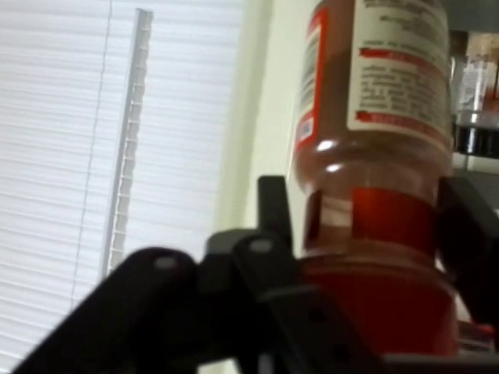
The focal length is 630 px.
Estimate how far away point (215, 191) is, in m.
0.67
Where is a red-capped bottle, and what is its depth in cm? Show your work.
Position in the image: (376, 153)
Endpoints: (293, 170), (450, 167)
Size in pixels = √((450 - 293)² + (170 - 167)²) = 157 px
Physical size ≈ 4.1 cm
Distance = focal length · physical size / size in pixels = 630 · 4.1 / 157 = 16.5 cm
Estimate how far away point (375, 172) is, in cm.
15.7
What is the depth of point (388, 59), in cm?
16.9
